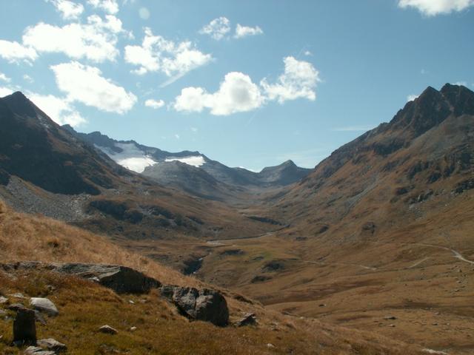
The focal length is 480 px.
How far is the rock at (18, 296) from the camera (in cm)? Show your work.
Edges: (10, 294), (26, 297)
Actual size: about 29.0 cm
Size in pixels = sqrt((26 - 10)^2 + (297 - 294)^2) = 16 px
Distance from the camera = focal length * actual size / size in pixels = 480 * 29.0 / 16 = 870.0 cm
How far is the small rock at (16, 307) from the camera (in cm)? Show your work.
Edges: (7, 308), (24, 306)
Actual size: about 27.6 cm
Size in pixels = sqrt((24 - 7)^2 + (308 - 306)^2) = 17 px
Distance from the camera = focal length * actual size / size in pixels = 480 * 27.6 / 17 = 779.3 cm
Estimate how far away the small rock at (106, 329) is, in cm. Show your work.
Edges: (98, 327), (117, 331)
Actual size: about 29.7 cm
Size in pixels = sqrt((117 - 98)^2 + (331 - 327)^2) = 19 px
Distance from the camera = focal length * actual size / size in pixels = 480 * 29.7 / 19 = 750.3 cm
